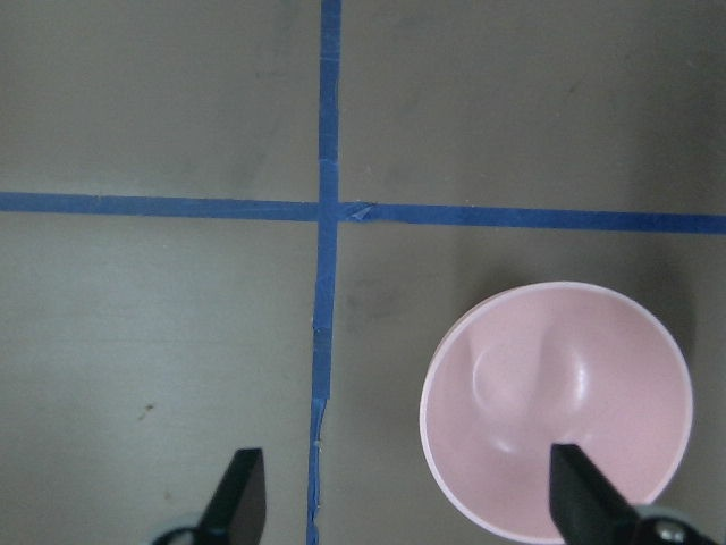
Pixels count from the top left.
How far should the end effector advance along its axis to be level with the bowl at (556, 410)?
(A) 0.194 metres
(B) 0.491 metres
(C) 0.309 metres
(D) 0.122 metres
(D) 0.122 metres
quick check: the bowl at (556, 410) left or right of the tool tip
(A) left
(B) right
(B) right
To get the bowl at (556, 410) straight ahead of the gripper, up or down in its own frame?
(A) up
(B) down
(B) down
